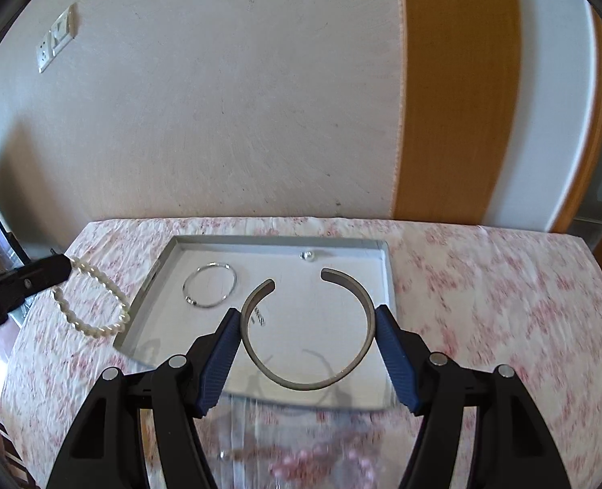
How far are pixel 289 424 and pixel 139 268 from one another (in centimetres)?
31.6

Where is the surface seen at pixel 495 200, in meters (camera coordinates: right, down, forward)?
(0.312, -0.072, 0.306)

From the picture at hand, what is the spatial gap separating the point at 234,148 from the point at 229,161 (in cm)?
2.5

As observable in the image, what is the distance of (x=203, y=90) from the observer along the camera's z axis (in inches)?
10.68

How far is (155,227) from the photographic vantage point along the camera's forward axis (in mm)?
407

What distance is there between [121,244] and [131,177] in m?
0.129

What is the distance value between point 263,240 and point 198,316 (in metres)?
0.126

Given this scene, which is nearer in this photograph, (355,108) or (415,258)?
(355,108)

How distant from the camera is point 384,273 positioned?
277 mm

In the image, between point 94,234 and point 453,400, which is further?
point 94,234

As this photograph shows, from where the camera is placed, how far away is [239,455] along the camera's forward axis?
0.153 m

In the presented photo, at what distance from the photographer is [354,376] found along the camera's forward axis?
20.1 cm

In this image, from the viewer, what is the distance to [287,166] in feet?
1.134

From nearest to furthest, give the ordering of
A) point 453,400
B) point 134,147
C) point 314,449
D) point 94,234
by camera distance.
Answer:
point 453,400
point 314,449
point 134,147
point 94,234

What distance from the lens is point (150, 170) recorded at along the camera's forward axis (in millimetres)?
375

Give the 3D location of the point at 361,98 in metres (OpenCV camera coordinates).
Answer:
(0.072, -0.179, 0.259)

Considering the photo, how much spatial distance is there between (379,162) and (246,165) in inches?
7.57

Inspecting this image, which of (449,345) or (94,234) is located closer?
(449,345)

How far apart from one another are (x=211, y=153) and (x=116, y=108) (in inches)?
8.25

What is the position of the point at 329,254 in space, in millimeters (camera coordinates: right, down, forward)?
(35, 12, 307)

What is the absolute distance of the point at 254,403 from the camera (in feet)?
0.627

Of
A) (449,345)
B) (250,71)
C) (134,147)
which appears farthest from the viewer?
(134,147)

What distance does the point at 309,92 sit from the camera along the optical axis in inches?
10.41
